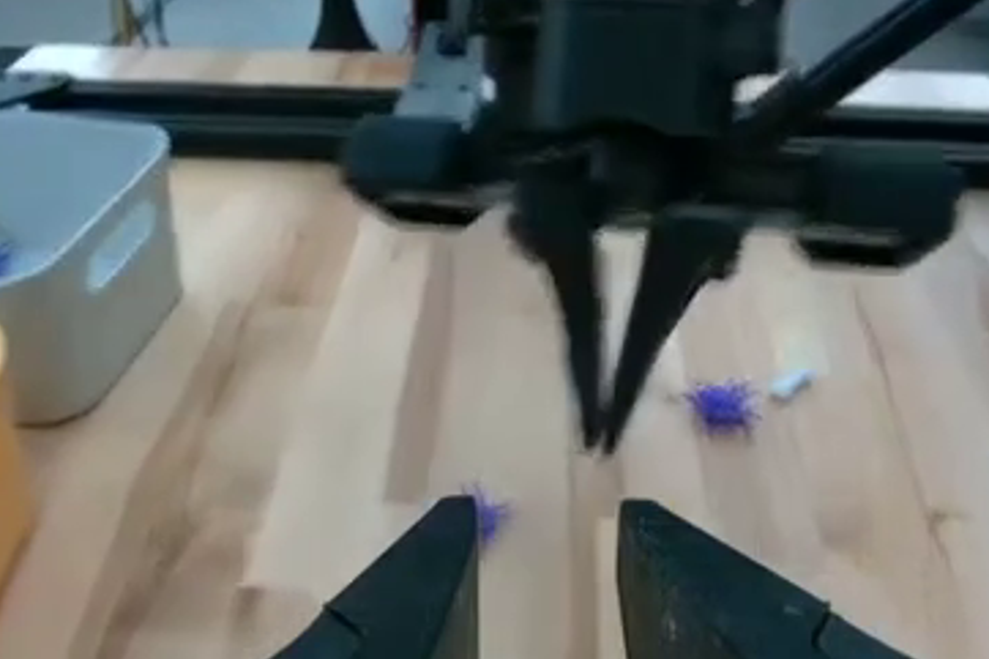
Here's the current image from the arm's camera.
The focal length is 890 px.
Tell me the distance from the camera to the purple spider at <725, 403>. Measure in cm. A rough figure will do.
Approximately 39 centimetres.

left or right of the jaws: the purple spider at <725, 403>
Right.

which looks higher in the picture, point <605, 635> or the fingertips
The fingertips.

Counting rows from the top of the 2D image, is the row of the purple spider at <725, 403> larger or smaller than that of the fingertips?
Smaller.

